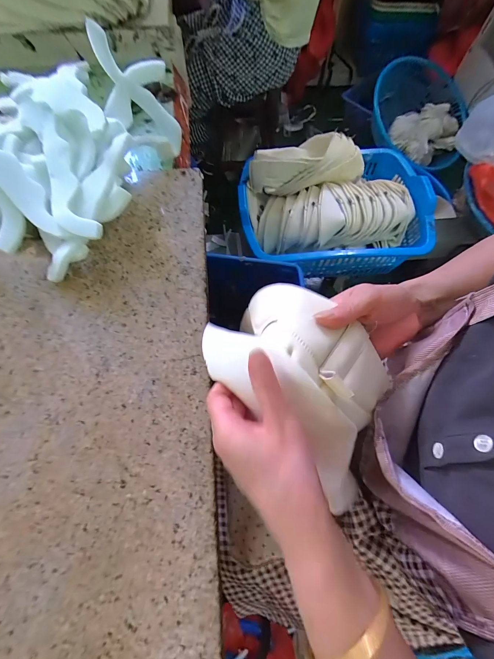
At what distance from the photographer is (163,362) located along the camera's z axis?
0.279 m

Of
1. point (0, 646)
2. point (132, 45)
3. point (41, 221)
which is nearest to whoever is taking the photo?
point (0, 646)

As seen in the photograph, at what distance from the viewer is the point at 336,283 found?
1122mm

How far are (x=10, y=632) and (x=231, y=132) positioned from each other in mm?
1311

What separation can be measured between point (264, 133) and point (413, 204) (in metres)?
1.028

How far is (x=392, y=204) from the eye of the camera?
29.84 inches

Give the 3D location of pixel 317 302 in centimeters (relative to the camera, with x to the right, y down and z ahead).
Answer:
(6.1, -2.3, 24.6)

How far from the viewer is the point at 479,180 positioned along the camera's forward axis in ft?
2.644

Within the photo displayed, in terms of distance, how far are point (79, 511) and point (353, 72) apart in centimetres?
215.0

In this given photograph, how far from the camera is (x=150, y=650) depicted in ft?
0.659

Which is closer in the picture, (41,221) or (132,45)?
(41,221)

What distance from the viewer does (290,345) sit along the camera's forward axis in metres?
0.217

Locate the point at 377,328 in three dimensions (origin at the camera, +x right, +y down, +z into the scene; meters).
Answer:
(0.116, -0.001, 0.252)

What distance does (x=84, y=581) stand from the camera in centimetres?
21.4

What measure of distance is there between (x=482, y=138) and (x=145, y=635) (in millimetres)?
1222

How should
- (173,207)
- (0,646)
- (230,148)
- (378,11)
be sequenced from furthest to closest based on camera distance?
(378,11)
(230,148)
(173,207)
(0,646)

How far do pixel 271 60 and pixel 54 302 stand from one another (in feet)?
3.163

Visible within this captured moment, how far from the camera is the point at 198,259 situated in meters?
0.324

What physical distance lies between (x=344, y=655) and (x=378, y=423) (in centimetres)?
13.9

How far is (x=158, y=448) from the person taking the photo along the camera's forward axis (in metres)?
0.250

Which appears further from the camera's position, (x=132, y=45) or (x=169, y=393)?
(x=132, y=45)

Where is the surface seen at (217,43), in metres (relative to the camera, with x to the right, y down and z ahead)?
(-0.087, -0.826, 0.808)

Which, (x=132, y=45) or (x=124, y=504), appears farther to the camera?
(x=132, y=45)
